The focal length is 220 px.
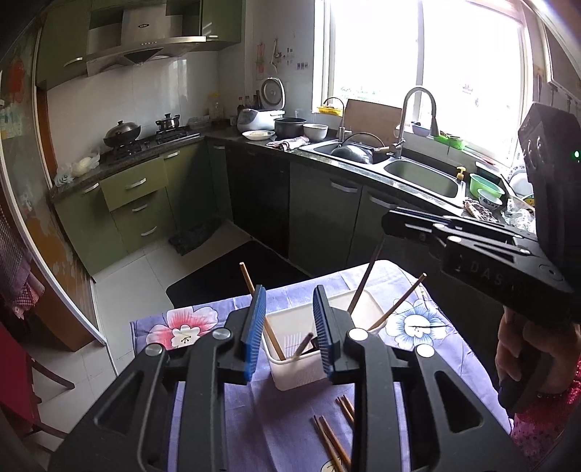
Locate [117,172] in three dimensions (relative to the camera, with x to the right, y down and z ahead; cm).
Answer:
(-112.7, -43.2, 110.3)

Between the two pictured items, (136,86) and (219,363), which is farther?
(136,86)

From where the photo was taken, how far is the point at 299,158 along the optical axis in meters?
0.99

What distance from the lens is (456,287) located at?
0.69m

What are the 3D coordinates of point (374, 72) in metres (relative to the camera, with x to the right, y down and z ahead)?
(0.568, -1.093, 1.096)

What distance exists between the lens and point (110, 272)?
137.5cm

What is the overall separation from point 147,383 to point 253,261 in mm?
1518

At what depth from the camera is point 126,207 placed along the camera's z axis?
1275mm

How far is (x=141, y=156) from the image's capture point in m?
1.19

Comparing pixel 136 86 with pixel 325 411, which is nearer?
pixel 325 411

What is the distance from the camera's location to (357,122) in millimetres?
1202

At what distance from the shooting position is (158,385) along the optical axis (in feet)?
0.17

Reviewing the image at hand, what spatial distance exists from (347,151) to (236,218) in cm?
104.1

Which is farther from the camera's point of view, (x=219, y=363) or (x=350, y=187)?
(x=350, y=187)

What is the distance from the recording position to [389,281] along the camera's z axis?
485mm

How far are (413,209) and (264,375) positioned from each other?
2.328ft

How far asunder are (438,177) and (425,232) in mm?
1090

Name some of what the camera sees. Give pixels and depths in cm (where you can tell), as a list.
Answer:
- white slotted utensil holder (294, 374): 23.5 cm
- chopstick (303, 344)
- sink (421, 178): 98.8 cm
- purple flowered tablecloth (230, 397): 28.1 cm
